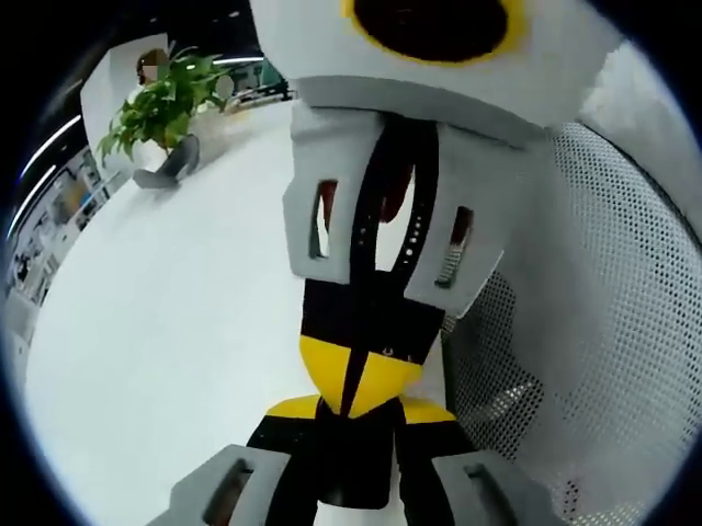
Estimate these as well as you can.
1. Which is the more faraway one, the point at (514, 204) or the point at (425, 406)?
the point at (425, 406)
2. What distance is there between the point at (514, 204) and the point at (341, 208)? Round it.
0.05 m
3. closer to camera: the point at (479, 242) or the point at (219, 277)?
the point at (479, 242)
